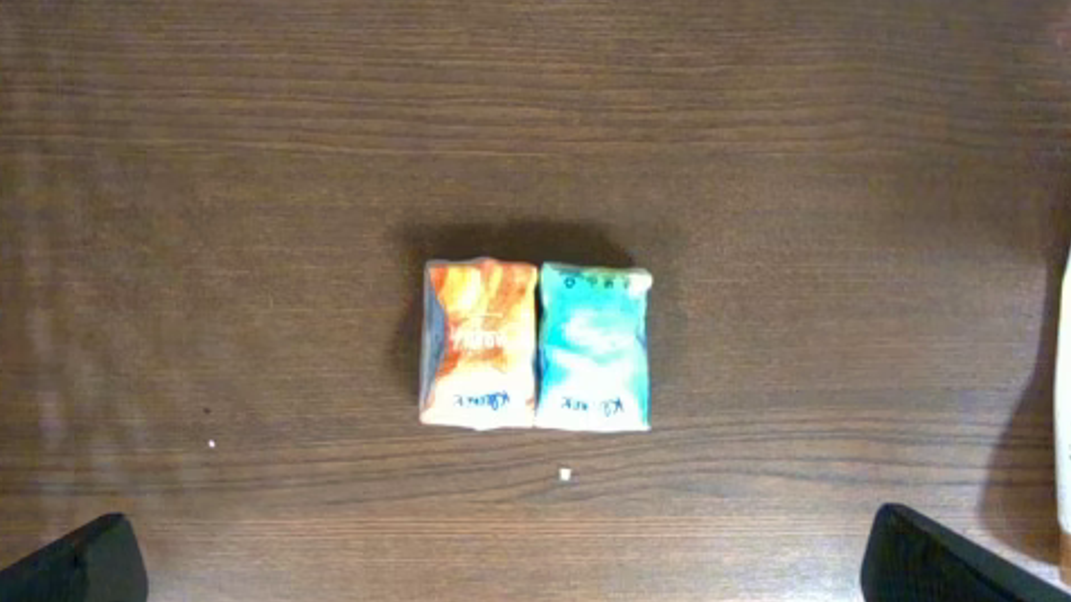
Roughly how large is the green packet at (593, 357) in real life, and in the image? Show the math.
True size ≈ 7.2 cm
Endpoints: (591, 429), (596, 269)
Apparent size = sqrt((596 - 591)^2 + (429 - 269)^2) = 160 px
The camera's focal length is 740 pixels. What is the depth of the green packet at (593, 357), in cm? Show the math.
Depth = focal length * true size / apparent size = 740 * 7.2 / 160 = 33.3 cm
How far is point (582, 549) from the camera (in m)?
0.364
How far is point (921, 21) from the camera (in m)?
0.357
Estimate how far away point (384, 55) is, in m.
0.348
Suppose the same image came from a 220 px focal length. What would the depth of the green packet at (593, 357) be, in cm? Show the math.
Depth = focal length * true size / apparent size = 220 * 7.2 / 160 = 9.9 cm
